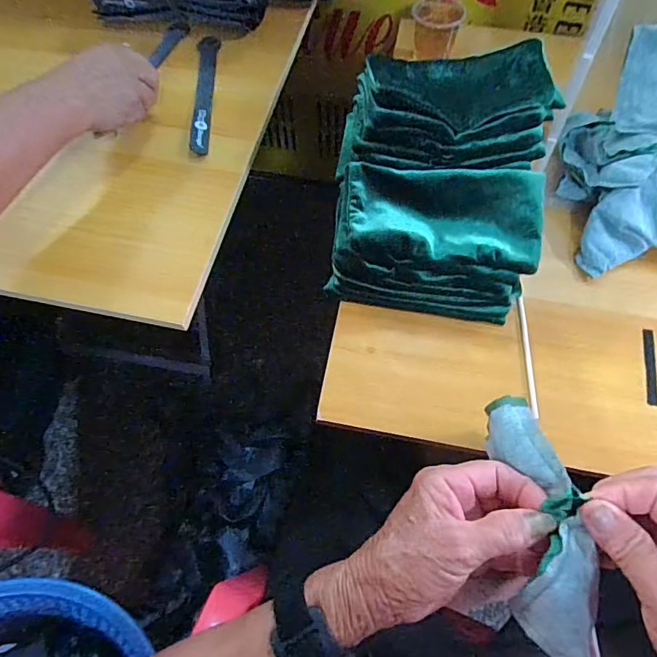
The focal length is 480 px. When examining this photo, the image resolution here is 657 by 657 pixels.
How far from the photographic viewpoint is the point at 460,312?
0.456 metres

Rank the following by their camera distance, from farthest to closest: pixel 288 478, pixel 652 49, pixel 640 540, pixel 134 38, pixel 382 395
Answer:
pixel 288 478, pixel 134 38, pixel 652 49, pixel 382 395, pixel 640 540

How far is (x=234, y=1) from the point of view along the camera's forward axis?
0.563m

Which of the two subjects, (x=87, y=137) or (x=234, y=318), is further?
(x=234, y=318)

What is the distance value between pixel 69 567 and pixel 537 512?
80.7 centimetres

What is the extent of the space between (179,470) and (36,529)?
243mm

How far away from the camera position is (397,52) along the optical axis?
2.117 ft

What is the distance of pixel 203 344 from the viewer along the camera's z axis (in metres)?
0.892

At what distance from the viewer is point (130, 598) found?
77.2cm

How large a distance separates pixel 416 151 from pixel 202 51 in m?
0.329

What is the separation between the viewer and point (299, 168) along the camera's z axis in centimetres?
107.0

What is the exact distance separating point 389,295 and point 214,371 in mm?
527

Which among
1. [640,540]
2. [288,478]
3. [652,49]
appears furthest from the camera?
[288,478]

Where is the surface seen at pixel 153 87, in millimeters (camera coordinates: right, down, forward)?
(-183, -252, 497)

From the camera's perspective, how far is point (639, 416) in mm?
411

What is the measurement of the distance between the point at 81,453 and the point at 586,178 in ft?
2.940

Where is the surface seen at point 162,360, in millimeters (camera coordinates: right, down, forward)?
(-323, 63, 928)

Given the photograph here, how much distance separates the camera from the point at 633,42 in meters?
0.488

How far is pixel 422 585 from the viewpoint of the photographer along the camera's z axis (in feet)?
0.889

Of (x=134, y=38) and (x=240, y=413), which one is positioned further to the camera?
(x=240, y=413)

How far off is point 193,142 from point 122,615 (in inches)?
18.52

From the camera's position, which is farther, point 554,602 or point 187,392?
point 187,392

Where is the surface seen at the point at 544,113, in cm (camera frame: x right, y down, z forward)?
(18.6, -18.6, 41.0)
